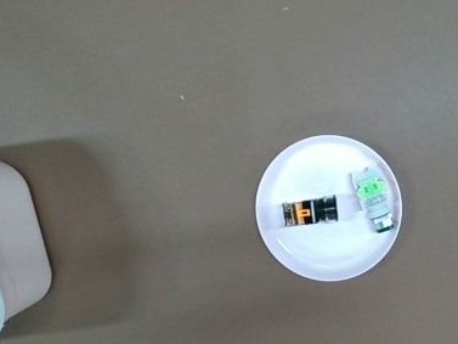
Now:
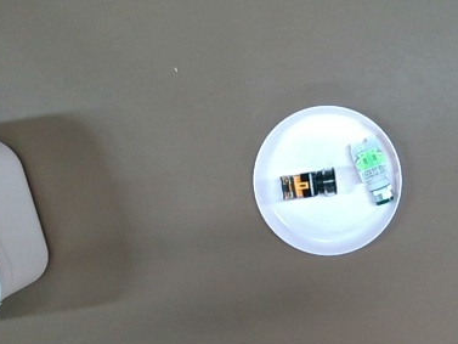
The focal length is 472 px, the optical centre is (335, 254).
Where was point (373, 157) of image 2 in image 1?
[374, 186]
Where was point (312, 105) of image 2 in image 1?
[315, 134]
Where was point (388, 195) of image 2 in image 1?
[388, 223]
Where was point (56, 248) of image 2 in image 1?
[60, 269]
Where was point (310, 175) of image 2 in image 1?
[312, 203]
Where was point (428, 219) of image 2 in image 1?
[427, 247]
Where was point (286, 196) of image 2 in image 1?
[287, 222]
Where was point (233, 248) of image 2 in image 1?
[235, 272]
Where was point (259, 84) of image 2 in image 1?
[263, 113]
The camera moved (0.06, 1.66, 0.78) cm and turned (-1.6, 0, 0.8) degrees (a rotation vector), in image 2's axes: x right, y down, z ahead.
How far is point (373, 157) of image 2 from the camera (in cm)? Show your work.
In image 1: (374, 186)
Lens distortion: small
Corrected for the turn = (374, 186) rotated by (1.6, 0, -0.8) degrees = (373, 172)
Parallax in y = 172 - 157 = 15 px
Pixels from centre = 172 - 254 = -82 px
Depth = (focal length * move down - pixels from centre * move ahead) / parallax = (472 * 1.66 - (-82) * 0.78) / 15 = (783.52 - (-63.96)) / 15 = 847.48 / 15 = 56.5 cm
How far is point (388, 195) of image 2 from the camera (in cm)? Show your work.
In image 1: (388, 223)
Lens distortion: small
Corrected for the turn = (388, 223) rotated by (1.6, 0, -0.8) degrees = (388, 209)
Parallax in y = 209 - 195 = 14 px
Pixels from centre = 209 - 254 = -45 px
Depth = (focal length * move down - pixels from centre * move ahead) / parallax = (472 * 1.66 - (-45) * 0.78) / 14 = (783.52 - (-35.1)) / 14 = 818.62 / 14 = 58.5 cm
